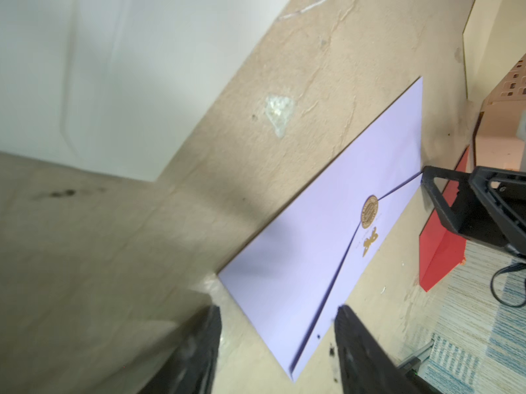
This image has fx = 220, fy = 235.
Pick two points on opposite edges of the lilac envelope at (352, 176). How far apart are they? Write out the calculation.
True size ≈ 19.8 cm
Edges: (256, 329), (409, 87)
Apparent size = √((409 - 256)² + (329 - 87)²) = 286 px
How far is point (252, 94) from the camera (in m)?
0.087
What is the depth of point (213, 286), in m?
0.093
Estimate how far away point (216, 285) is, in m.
0.094
